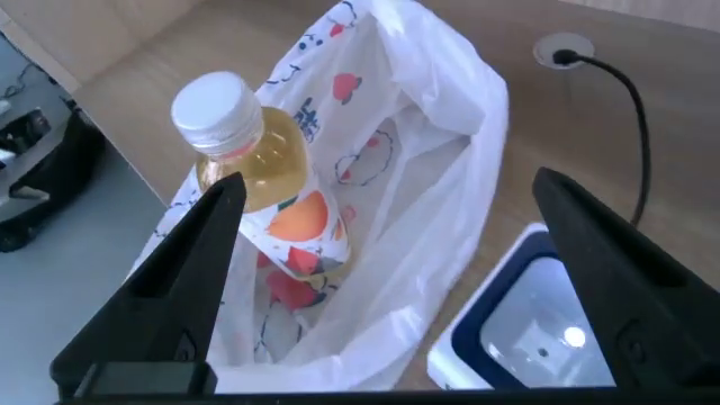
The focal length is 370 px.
**Question:** Which one is deeper in the image, the bag at x=451, y=113 or the surface at x=479, y=314?
**Answer:** That's the bag at x=451, y=113.

**Question:** Quick sanity check: the bottle at x=249, y=146 more than 9 cm out from the camera? Reply YES or NO.
**Answer:** YES.

**Question:** Depth comparison between the surface at x=620, y=185 and the surface at x=533, y=267: which is farther?
**Answer:** The surface at x=620, y=185 lies farther out.

